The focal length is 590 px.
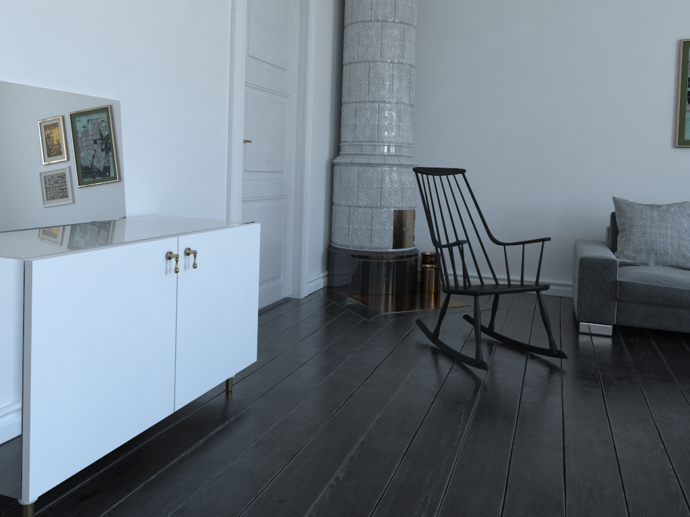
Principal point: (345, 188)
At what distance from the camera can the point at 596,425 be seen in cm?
234

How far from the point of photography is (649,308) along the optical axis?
355 cm

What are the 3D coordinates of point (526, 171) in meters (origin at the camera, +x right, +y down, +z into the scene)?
(1.49, -0.14, 4.87)

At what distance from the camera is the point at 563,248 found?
4.79 m

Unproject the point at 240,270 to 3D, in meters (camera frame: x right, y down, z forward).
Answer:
(-0.43, 0.34, 2.45)

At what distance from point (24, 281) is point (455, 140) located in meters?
4.03

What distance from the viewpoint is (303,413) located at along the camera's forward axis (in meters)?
2.36

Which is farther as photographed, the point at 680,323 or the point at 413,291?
the point at 413,291

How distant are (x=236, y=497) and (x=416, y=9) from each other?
398 cm

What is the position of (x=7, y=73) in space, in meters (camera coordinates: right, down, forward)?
(-1.15, -0.39, 2.02)

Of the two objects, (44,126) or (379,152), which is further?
(379,152)

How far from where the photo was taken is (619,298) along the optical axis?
3579 mm

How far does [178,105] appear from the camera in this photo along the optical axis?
2.93 metres

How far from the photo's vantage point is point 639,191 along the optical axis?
15.1 ft

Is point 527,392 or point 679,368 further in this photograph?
point 679,368

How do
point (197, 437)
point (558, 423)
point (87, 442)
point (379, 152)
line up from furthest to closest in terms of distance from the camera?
point (379, 152) → point (558, 423) → point (197, 437) → point (87, 442)

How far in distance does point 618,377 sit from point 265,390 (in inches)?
67.3

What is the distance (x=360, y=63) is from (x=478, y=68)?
104cm

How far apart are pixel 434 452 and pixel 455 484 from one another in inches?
8.2

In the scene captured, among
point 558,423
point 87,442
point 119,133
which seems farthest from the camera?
point 119,133

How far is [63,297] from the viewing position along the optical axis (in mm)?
1565

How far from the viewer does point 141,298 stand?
187 cm

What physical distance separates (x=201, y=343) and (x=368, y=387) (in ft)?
2.80
